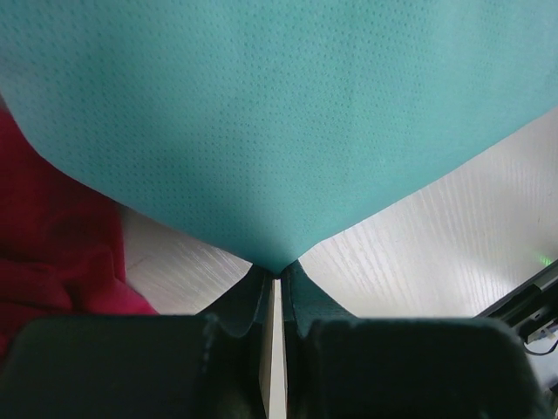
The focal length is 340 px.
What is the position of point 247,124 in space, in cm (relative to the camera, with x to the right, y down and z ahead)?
(-1.1, -2.8, 10.5)

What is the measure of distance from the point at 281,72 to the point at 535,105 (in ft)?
0.428

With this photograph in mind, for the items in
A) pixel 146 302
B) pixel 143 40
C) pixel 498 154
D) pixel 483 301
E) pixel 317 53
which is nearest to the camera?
pixel 143 40

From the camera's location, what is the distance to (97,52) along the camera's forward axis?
0.081m

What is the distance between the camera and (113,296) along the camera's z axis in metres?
0.124

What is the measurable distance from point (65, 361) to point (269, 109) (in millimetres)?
90

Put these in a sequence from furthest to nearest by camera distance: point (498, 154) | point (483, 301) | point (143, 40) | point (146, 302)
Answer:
point (483, 301)
point (498, 154)
point (146, 302)
point (143, 40)

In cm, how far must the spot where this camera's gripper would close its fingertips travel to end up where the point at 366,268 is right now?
7.1

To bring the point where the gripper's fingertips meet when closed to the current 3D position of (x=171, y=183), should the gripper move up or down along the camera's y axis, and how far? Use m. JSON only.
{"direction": "up", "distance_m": 0.027}

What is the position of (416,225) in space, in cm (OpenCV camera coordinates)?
(7.6, 0.6, 19.2)

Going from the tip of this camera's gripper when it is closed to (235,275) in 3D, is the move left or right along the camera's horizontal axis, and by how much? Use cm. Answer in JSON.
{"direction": "left", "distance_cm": 2.0}

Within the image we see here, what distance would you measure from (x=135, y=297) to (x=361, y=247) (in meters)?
0.113

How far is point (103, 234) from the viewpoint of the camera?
0.372 feet

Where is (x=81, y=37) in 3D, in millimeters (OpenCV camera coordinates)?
(-47, -41, 79)

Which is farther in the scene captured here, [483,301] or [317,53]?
[483,301]

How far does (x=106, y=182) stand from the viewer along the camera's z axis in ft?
0.316

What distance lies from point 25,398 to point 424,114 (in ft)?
0.451

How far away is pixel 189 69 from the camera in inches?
3.56

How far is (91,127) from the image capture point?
0.089 m

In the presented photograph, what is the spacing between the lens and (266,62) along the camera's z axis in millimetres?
99

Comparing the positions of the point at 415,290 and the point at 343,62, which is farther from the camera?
the point at 415,290

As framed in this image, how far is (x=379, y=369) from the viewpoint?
0.030 metres

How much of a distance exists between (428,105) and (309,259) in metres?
0.088

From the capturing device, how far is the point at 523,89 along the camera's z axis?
147mm

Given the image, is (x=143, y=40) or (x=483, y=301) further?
(x=483, y=301)

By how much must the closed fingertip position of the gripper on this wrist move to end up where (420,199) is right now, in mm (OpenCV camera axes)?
(75, -25, 30)
